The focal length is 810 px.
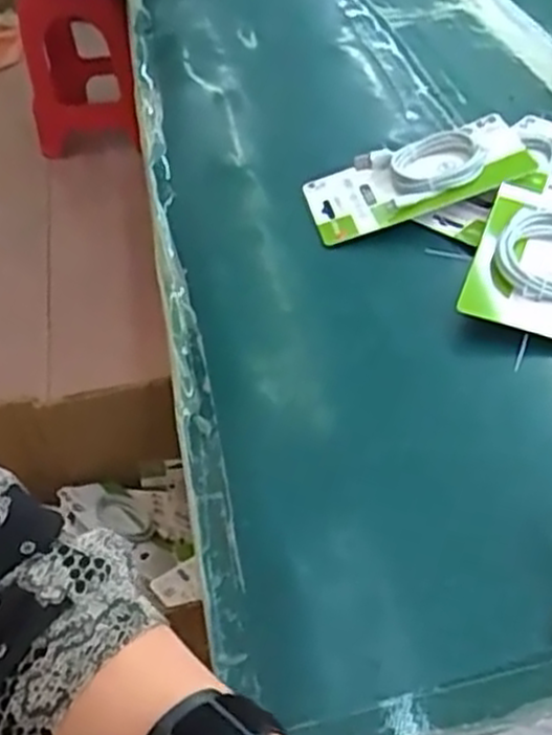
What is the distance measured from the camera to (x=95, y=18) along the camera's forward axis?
2.469 meters

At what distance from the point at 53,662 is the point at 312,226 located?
0.455 m

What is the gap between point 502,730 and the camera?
35.1 centimetres

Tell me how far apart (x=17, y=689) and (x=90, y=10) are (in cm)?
252.8

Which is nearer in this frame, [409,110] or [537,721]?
[537,721]

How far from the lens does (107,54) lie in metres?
2.414

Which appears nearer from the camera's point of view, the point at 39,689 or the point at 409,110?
the point at 39,689

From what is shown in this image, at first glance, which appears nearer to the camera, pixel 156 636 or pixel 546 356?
pixel 156 636

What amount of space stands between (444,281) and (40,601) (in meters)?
0.399

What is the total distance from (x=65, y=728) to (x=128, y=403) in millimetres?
773

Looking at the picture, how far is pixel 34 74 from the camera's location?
8.340 ft

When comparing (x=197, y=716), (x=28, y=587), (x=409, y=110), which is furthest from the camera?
(x=409, y=110)

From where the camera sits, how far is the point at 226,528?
45.8cm

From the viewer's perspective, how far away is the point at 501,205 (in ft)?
2.044

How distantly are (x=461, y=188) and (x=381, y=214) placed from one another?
0.067 meters

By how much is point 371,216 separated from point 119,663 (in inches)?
17.70

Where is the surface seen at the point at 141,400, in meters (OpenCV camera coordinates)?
(-0.174, 0.043, 1.058)

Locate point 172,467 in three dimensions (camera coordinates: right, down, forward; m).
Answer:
(-0.132, 0.128, 1.039)

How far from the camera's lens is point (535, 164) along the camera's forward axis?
644mm

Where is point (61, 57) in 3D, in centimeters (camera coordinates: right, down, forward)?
(-67.4, -97.6, 261.5)

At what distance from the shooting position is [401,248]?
0.649 metres

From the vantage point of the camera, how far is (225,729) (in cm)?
28.2

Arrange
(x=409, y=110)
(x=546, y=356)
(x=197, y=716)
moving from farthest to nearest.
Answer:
1. (x=409, y=110)
2. (x=546, y=356)
3. (x=197, y=716)
